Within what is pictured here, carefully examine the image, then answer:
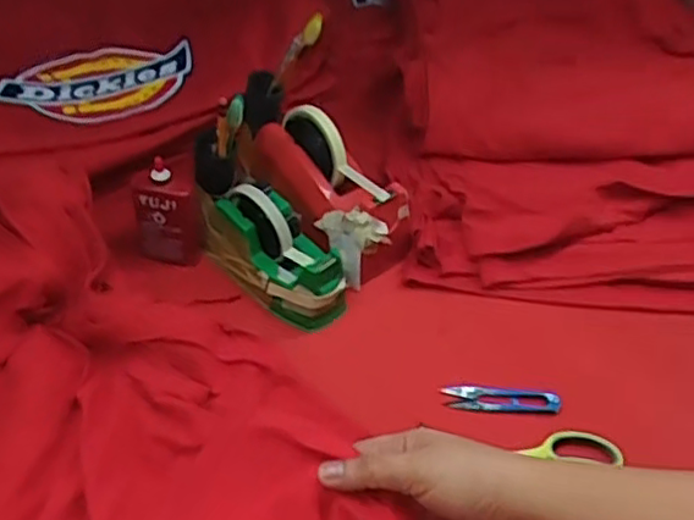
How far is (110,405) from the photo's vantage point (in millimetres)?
612

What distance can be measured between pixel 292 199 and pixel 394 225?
10.9 cm

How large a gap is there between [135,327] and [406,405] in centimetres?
24.4

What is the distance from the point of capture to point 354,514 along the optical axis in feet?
1.583

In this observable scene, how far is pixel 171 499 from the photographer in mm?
549

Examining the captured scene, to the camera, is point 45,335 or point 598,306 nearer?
point 45,335

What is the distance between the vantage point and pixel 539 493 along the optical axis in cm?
45.0

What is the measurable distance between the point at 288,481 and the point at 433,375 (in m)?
0.216

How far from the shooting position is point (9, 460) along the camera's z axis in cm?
57.9

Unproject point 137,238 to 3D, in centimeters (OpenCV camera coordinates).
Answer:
(-20.1, -2.1, 73.1)

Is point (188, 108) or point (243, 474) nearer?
point (243, 474)

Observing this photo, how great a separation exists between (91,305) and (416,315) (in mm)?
299

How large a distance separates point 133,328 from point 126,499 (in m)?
0.152

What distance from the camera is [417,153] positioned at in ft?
2.909

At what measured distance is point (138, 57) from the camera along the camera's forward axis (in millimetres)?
904

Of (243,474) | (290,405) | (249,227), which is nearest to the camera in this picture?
(243,474)

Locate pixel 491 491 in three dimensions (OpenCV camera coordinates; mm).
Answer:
(88, 140, 456)

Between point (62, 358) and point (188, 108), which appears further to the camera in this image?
point (188, 108)

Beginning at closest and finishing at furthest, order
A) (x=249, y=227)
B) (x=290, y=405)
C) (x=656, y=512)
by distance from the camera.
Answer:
(x=656, y=512) → (x=290, y=405) → (x=249, y=227)

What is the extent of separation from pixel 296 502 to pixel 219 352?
0.585 feet

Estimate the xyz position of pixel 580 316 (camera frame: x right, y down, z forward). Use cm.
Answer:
(23.7, 5.8, 76.1)

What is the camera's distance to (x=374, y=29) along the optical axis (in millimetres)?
1001

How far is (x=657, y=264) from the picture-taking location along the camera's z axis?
2.614 ft
